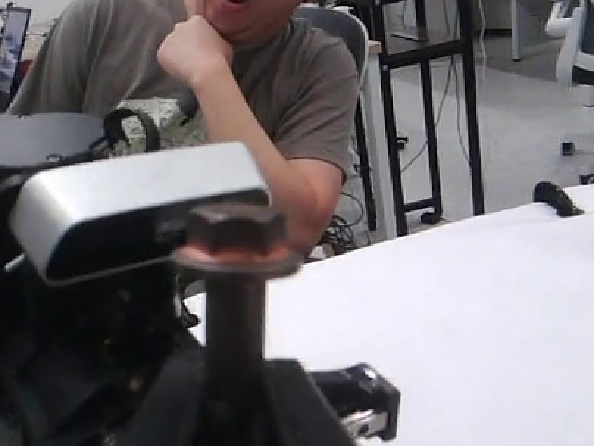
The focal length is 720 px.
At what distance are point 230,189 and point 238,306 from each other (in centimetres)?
9.9

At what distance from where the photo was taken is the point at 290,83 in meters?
0.900

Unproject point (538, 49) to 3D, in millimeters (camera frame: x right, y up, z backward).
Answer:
(1538, 1112, -4763)

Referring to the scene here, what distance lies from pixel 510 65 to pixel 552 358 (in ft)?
14.071

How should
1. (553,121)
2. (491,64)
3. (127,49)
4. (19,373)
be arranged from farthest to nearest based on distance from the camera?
(491,64), (553,121), (127,49), (19,373)

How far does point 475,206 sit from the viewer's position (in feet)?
8.161

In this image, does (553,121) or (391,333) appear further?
(553,121)

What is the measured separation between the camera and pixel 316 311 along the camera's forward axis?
65.5cm

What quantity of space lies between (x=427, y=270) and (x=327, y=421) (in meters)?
0.614

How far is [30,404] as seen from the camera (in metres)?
0.212

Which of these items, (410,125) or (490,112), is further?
(490,112)

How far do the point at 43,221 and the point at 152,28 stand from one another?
2.397ft

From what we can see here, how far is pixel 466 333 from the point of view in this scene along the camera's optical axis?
1.936 feet

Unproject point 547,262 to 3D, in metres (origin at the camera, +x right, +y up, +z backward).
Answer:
(0.225, -0.036, -0.675)

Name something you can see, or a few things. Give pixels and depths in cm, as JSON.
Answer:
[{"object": "bolt", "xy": [235, 320], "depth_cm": 10.7}]

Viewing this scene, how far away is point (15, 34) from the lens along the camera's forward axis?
194.2cm

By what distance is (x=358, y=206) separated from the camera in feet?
7.879

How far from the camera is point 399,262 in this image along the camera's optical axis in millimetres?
719
